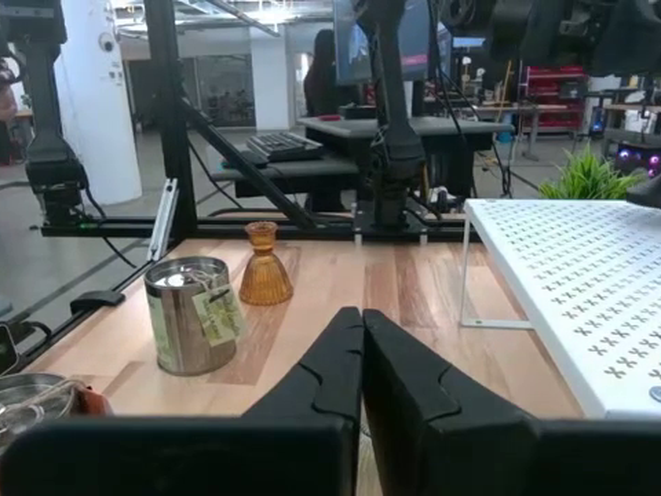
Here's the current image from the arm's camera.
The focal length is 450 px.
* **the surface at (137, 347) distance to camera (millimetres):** 446
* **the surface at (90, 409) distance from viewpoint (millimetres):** 248
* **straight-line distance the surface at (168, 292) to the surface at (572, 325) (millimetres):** 302
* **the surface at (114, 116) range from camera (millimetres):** 3185
